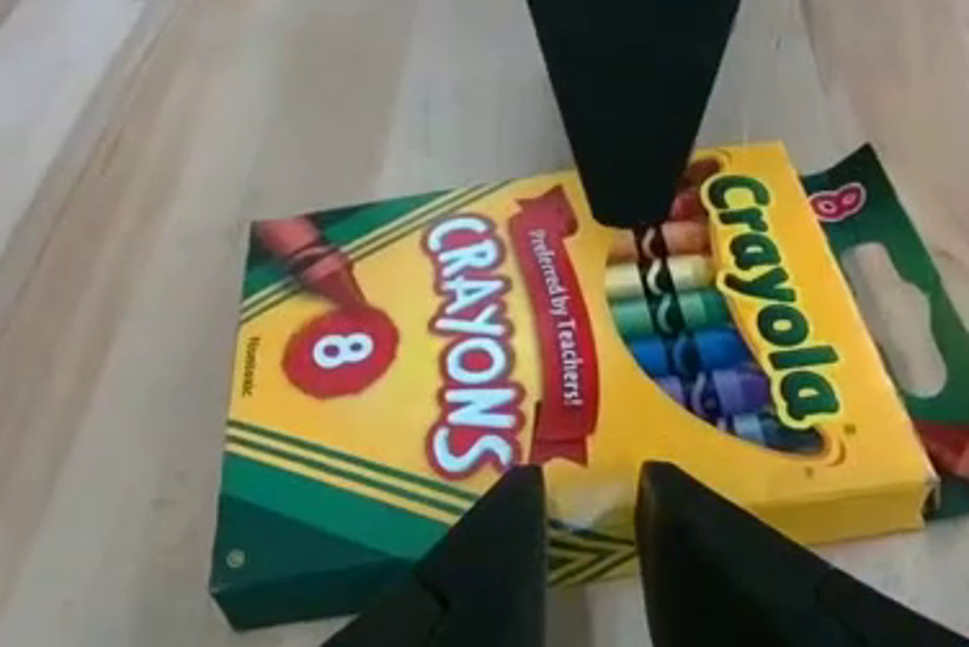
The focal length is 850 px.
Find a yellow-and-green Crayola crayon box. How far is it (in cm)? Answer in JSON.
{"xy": [483, 336], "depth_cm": 13.3}
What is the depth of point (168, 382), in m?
0.140
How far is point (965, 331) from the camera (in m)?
0.126
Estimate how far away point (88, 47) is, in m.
0.203
